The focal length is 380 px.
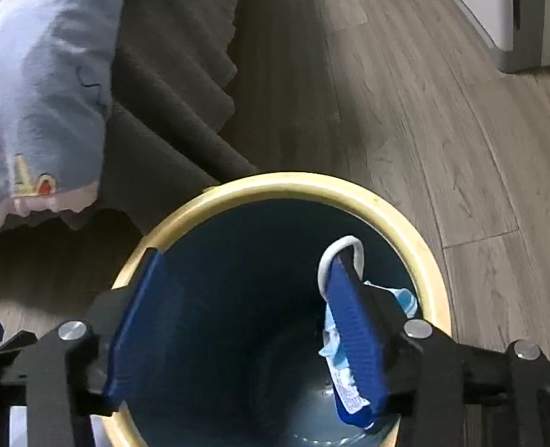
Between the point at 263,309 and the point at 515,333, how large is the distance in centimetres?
32.0

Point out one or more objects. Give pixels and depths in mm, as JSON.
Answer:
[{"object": "bed", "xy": [16, 58], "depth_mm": 235}, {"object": "wood-plank floor", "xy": [528, 194], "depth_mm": 474}, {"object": "trash bin", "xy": [250, 380], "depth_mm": 424}]

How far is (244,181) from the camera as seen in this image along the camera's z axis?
31.1 cm

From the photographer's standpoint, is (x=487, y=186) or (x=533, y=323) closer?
(x=533, y=323)

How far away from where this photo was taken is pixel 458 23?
2.294 feet

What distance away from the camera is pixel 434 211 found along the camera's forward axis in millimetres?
526

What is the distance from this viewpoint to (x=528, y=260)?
433 mm

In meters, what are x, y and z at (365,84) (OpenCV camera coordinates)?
(0.183, -0.271, 0.705)

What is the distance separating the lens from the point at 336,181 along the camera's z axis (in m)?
0.281

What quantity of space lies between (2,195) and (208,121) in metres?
0.303

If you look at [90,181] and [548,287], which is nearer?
[90,181]

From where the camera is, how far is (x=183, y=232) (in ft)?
1.046

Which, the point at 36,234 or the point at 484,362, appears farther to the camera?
the point at 36,234

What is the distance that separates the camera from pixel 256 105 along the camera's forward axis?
0.783 meters

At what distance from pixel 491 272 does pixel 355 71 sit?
49.1 centimetres

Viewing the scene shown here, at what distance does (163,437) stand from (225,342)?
0.486ft

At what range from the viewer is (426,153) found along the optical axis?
1.892ft

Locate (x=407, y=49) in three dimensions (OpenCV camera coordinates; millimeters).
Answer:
(291, -358, 713)
